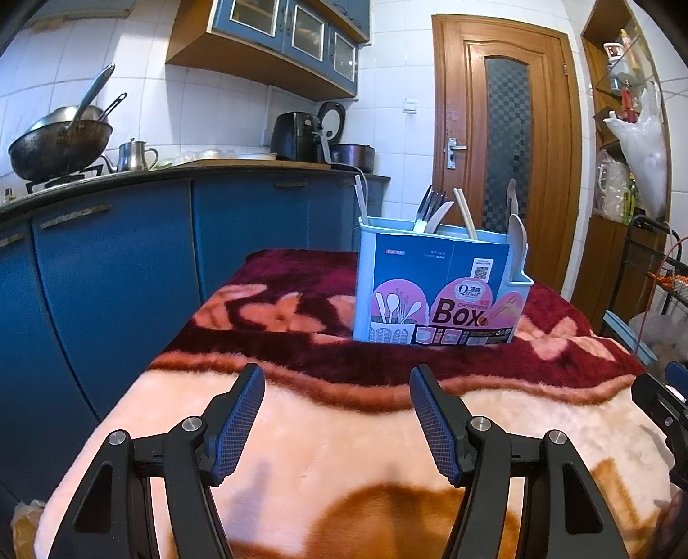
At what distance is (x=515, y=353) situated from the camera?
0.795 feet

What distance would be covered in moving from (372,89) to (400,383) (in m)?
1.75

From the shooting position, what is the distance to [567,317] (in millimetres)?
324

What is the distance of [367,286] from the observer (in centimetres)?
24.8

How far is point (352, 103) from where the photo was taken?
1502 millimetres

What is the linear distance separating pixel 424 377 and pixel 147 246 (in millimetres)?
588

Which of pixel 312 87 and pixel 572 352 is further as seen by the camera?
pixel 312 87

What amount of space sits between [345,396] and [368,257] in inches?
4.57

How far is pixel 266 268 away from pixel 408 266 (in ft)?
0.94

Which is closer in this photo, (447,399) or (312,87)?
(447,399)

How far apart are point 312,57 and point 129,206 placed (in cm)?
113.9

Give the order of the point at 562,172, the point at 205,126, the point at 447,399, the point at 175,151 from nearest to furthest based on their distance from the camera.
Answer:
the point at 447,399 → the point at 175,151 → the point at 205,126 → the point at 562,172

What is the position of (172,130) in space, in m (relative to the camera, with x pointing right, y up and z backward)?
(-0.683, 0.614, -0.847)

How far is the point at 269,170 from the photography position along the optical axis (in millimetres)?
746

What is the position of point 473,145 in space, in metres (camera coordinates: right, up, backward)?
(0.696, 0.734, -1.259)

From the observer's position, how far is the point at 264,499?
10.8 centimetres

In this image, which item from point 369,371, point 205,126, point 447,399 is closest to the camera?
point 447,399

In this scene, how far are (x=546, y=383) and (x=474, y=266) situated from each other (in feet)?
0.44

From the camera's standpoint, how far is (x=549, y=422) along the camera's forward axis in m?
0.15

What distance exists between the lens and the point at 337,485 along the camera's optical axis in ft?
0.40

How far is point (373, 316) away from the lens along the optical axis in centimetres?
25.6

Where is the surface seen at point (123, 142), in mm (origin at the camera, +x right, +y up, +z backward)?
(-790, 513, -676)

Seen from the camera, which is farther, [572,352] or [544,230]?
[544,230]
